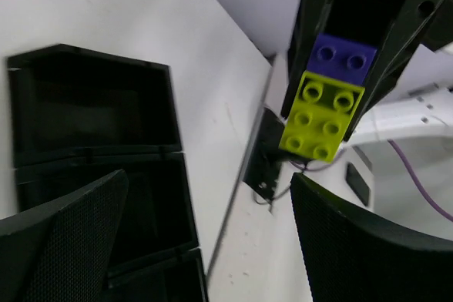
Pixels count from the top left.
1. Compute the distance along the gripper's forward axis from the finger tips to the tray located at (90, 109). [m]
About 0.201 m.
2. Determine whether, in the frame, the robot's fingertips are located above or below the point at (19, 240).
Above.
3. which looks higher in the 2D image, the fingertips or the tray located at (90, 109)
The tray located at (90, 109).
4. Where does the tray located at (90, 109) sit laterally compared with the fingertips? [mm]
Left: 166 mm.
